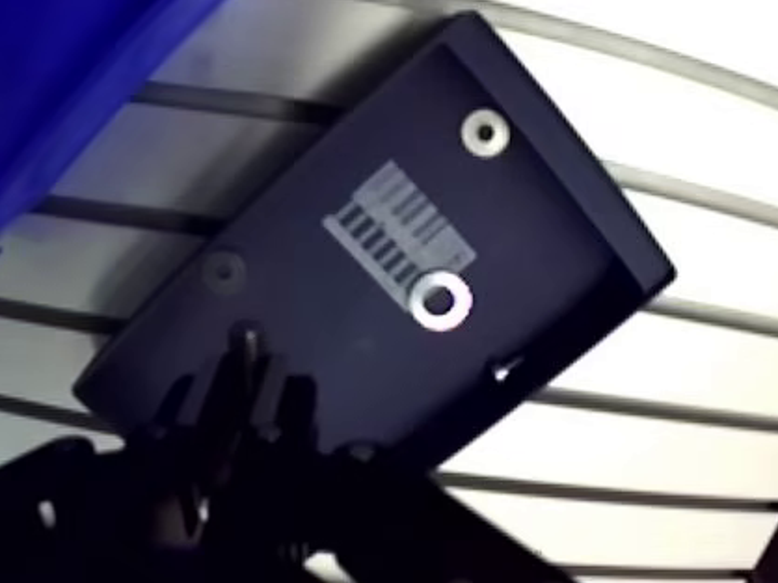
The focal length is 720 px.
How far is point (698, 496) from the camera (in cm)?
34.1
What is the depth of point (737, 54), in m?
0.249
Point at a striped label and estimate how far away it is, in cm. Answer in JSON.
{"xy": [389, 228], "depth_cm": 26.9}
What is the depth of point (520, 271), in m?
0.277
